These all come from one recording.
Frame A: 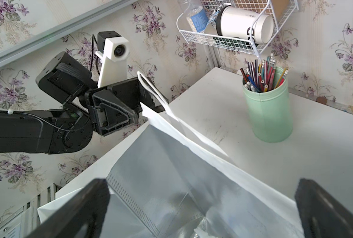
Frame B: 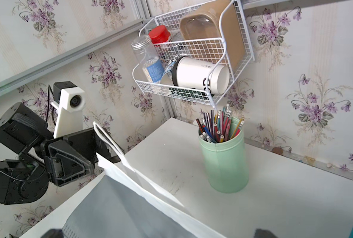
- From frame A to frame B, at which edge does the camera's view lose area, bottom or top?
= bottom
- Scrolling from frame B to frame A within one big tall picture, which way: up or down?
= down
